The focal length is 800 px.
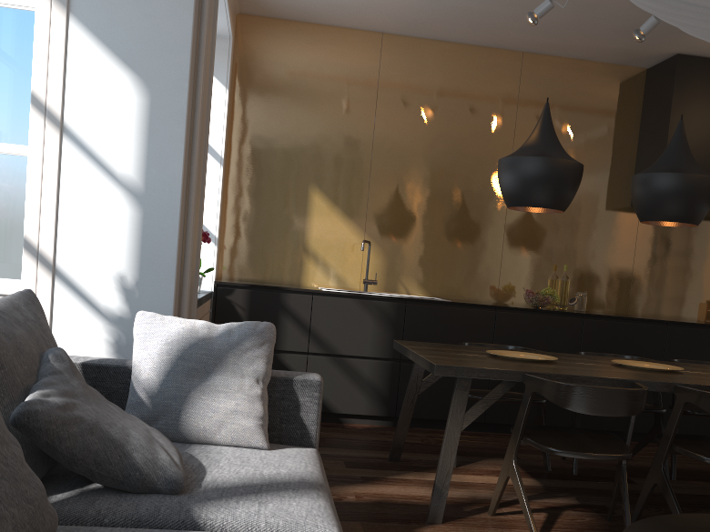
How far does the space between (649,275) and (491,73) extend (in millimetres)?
1999

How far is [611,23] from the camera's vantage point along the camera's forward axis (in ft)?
17.7

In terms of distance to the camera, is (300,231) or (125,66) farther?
(300,231)

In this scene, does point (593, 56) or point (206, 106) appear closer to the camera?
point (206, 106)

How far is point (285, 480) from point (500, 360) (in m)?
1.76

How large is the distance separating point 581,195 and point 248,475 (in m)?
4.67

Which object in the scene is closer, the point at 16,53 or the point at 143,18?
the point at 143,18

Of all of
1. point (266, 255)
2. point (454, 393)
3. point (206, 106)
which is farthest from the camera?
point (266, 255)

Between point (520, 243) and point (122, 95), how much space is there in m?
3.80

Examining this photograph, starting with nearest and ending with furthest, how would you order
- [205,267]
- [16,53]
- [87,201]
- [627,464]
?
[87,201], [627,464], [205,267], [16,53]

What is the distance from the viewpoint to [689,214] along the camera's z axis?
389 cm

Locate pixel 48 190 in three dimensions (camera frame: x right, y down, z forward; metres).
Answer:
(-1.14, -0.28, 3.07)

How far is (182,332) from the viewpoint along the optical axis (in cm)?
267

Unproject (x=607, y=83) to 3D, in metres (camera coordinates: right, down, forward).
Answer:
(1.94, -1.39, 6.29)

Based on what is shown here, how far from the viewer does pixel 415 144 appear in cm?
612

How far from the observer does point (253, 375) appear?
8.71ft

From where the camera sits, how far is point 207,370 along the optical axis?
2611 mm

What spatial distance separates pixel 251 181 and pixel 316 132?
0.60 metres

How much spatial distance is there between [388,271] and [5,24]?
17.6m

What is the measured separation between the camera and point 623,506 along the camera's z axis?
3328mm

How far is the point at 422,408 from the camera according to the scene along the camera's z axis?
5.42 m

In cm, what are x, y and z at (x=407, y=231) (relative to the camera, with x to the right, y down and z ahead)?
(40, -26, 612)

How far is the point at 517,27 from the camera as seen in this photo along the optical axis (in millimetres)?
5668
